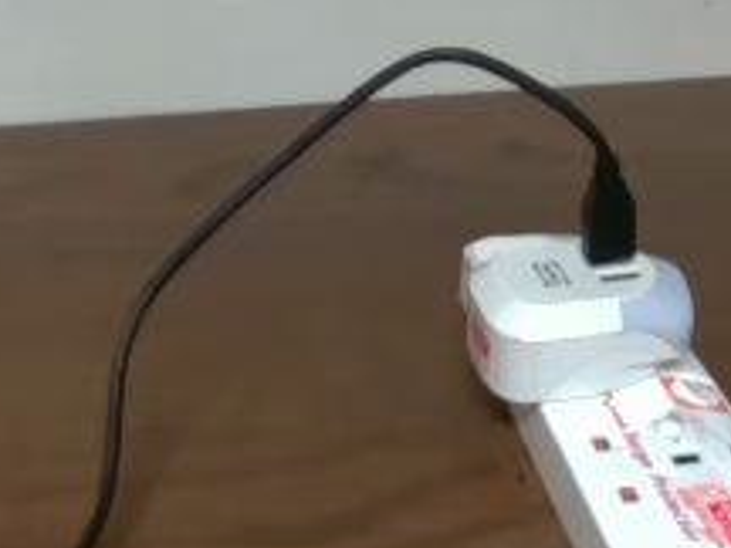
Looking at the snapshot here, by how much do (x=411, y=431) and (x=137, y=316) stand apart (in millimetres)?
123

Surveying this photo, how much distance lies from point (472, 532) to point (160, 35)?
14.01 inches

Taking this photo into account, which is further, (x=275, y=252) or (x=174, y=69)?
(x=174, y=69)

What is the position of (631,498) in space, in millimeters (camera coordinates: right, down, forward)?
(74, 63, 314)

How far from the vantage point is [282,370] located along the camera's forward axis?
0.411m

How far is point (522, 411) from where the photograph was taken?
1.202 feet

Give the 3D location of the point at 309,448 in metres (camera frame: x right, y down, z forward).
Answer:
(-0.019, 0.059, 0.373)

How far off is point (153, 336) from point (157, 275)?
0.116 feet

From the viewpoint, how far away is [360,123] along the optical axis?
0.605 meters

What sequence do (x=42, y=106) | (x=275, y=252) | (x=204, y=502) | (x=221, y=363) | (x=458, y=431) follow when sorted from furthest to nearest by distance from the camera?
1. (x=42, y=106)
2. (x=275, y=252)
3. (x=221, y=363)
4. (x=458, y=431)
5. (x=204, y=502)

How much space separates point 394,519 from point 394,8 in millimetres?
342

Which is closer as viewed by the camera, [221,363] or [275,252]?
[221,363]

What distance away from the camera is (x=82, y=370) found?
0.411 metres

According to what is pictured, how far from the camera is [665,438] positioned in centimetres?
33.5

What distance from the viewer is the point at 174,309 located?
0.446 m

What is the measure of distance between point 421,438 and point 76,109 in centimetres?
32.4

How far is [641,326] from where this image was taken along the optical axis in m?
0.344

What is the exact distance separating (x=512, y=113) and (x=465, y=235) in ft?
0.461

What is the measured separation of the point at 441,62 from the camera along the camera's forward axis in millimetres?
625

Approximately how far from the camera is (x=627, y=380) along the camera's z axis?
0.351 meters

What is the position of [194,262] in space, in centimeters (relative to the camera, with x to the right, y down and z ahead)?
(-7.5, -0.5, 47.8)

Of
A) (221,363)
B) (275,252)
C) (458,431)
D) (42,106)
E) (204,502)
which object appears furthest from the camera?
(42,106)

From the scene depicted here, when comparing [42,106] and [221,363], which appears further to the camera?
[42,106]
